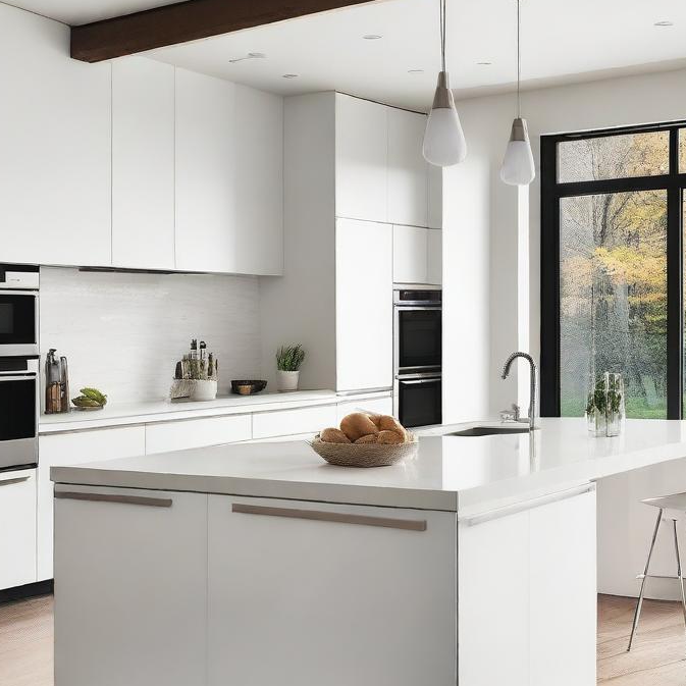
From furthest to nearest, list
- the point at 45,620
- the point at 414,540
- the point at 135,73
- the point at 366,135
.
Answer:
1. the point at 366,135
2. the point at 135,73
3. the point at 45,620
4. the point at 414,540

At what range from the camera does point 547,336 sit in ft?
25.3

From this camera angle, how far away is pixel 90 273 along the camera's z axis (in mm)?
6315

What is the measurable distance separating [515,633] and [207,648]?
84cm

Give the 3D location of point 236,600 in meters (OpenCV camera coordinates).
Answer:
(-0.29, 0.70, 3.15)

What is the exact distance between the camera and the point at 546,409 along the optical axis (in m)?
7.72

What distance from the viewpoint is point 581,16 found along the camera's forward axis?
5671 mm

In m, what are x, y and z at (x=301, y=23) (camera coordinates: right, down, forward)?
(-0.20, -1.52, 5.61)

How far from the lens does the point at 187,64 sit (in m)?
6.38

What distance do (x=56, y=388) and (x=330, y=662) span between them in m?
3.17

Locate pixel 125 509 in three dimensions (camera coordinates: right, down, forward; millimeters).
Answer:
(-625, 479, 3333)

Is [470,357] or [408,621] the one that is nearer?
[408,621]

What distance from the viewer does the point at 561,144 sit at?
302 inches

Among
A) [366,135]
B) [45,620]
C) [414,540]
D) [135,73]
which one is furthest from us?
[366,135]

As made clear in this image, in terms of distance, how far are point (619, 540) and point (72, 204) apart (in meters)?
3.09

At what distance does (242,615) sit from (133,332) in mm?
3640

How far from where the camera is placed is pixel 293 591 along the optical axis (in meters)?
3.06

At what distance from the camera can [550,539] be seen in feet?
10.9

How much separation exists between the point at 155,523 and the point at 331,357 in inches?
149

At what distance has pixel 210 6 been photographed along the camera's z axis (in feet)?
17.3

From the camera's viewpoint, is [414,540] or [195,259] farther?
[195,259]

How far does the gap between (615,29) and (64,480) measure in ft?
12.7

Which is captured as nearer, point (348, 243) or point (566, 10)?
point (566, 10)
